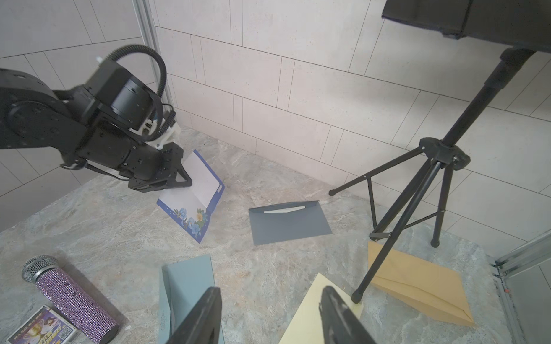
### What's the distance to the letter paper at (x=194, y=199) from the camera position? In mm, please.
378 millimeters

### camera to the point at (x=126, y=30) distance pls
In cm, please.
60.8 centimeters

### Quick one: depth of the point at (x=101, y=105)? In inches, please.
9.0 inches

